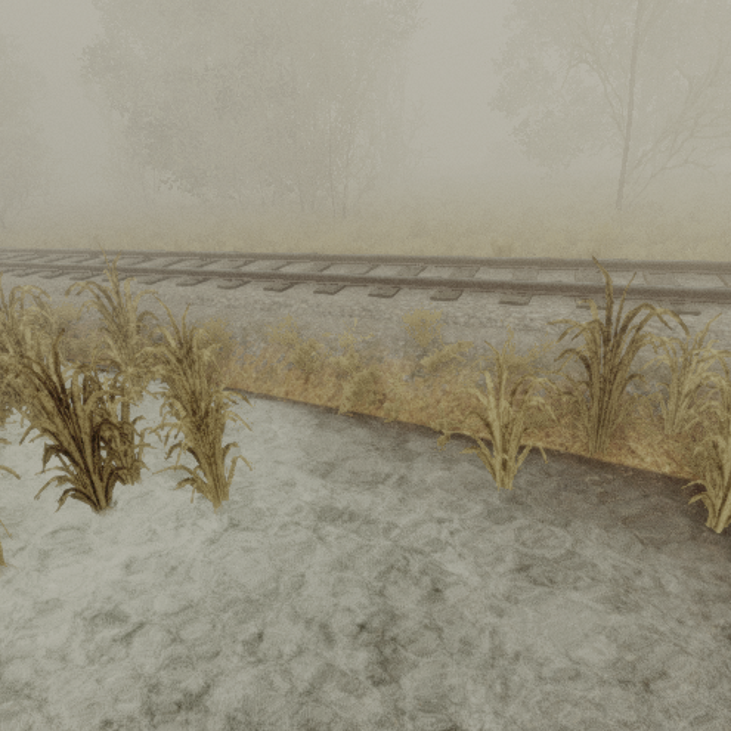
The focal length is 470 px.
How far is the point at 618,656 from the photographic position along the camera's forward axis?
302 cm

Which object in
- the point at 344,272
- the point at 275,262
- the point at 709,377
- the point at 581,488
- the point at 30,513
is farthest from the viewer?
the point at 275,262

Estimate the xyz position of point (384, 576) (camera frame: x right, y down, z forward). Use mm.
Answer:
(141, 1600, 3661)

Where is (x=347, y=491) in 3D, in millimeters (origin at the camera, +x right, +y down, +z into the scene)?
(-175, 1187, 4541)

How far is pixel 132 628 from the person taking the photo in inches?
134

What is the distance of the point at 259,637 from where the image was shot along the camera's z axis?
10.8 ft

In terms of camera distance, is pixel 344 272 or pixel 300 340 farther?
pixel 344 272

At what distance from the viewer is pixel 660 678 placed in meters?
2.90

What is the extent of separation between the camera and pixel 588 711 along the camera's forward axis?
9.08ft

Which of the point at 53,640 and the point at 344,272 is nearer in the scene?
the point at 53,640

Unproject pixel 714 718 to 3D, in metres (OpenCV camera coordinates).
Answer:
(1.90, 1.92, 2.71)

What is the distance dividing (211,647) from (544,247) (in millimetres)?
10819

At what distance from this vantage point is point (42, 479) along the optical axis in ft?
16.6

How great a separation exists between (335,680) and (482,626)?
1.02 m

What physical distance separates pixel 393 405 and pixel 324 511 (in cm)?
148

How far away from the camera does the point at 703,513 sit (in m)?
3.94

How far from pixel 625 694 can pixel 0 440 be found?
233 inches

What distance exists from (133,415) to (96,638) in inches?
129

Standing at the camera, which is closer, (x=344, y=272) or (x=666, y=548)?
(x=666, y=548)

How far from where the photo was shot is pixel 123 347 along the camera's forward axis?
233 inches

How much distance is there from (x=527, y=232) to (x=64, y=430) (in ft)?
38.7

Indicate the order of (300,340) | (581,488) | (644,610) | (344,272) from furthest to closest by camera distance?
(344,272), (300,340), (581,488), (644,610)

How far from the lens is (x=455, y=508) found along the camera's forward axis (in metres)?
4.23
